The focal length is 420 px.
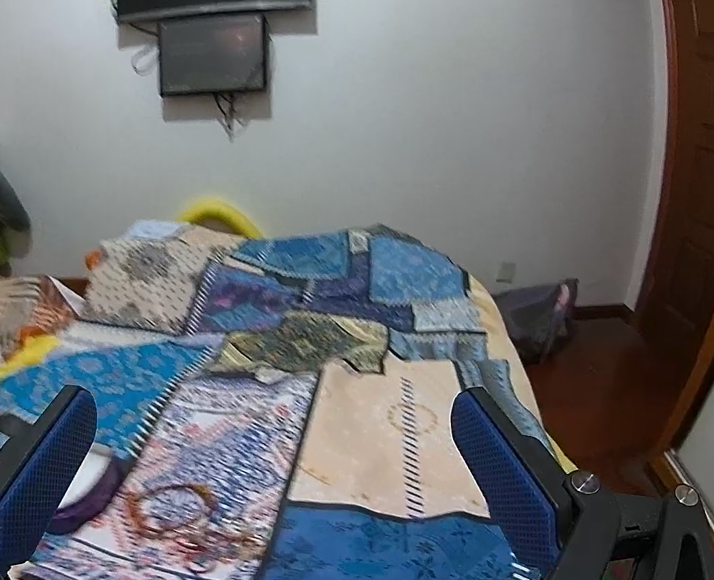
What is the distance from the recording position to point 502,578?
0.752ft

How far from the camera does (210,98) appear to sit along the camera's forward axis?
4.512 feet

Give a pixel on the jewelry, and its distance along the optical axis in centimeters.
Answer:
(188,516), 26.2 centimeters

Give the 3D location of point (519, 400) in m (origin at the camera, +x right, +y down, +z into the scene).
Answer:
(0.207, 0.136, 0.488)

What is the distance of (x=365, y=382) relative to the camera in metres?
0.480

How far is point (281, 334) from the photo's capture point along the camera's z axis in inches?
24.02

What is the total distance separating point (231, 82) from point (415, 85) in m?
0.678

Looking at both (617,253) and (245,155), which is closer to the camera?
(245,155)

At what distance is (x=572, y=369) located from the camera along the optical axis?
5.415ft

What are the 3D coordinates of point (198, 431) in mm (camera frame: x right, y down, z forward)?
(-158, 149, 398)

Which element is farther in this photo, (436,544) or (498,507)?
(436,544)

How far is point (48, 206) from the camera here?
142.6 centimetres

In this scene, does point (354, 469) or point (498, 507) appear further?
point (354, 469)

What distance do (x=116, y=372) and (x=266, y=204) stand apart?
1198 mm

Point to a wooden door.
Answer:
(702, 164)

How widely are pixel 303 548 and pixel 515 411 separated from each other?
281mm

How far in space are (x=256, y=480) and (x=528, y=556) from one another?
27.3cm

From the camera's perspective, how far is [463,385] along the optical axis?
1.581 ft

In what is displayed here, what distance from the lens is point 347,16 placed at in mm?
1319

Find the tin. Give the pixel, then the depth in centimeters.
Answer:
[88, 489], 27.4 centimeters
